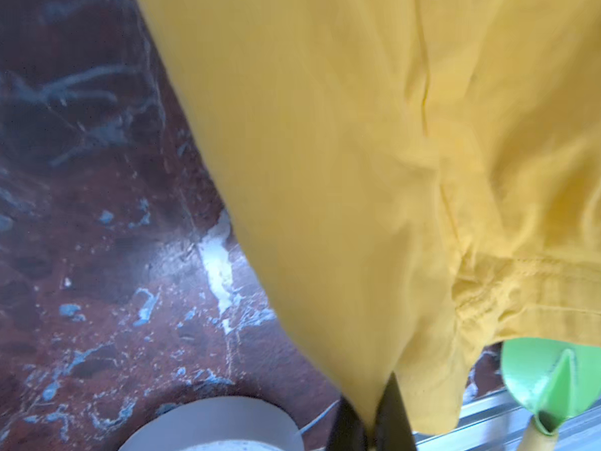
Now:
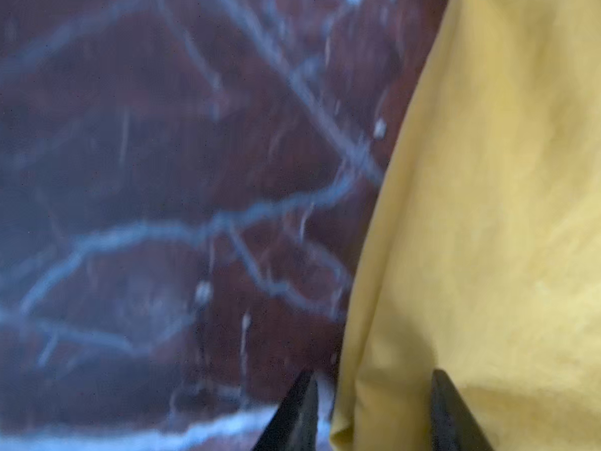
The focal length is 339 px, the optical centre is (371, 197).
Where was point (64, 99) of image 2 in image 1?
out of view
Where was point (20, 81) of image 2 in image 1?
out of view
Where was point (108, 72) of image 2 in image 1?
out of view
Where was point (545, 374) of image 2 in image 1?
out of view
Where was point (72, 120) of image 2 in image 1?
out of view
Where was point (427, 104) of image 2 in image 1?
out of view
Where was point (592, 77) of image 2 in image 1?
out of view
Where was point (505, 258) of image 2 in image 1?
out of view
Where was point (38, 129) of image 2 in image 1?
out of view
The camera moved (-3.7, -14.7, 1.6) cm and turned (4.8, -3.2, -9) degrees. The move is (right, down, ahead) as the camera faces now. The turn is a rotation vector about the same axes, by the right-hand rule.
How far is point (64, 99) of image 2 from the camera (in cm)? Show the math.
Match in image 1: out of view, so can't triangulate
Estimated depth ≈ 6.8 cm
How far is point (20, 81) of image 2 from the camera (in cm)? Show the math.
Match in image 1: out of view, so can't triangulate
Estimated depth ≈ 6.6 cm
